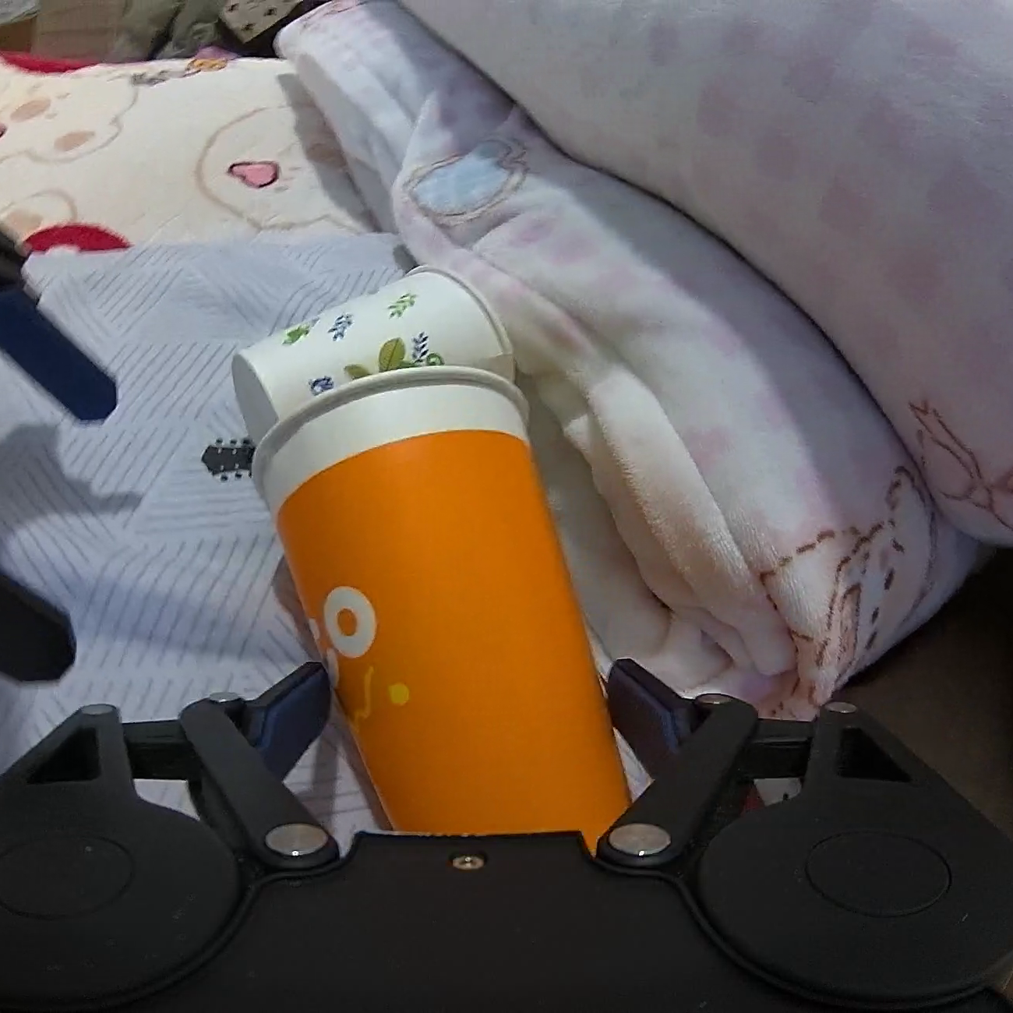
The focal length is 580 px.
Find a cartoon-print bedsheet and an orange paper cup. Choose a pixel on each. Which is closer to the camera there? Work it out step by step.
Cartoon-print bedsheet: at (105, 156), depth ≈ 28.1 cm
Orange paper cup: at (404, 494), depth ≈ 11.8 cm
Comparison: 11.8 < 28.1
Closer to the camera: orange paper cup
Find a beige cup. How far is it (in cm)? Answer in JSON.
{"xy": [430, 318], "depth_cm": 17.9}
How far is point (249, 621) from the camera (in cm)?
17.1
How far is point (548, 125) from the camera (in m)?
0.224
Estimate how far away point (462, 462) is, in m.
0.123
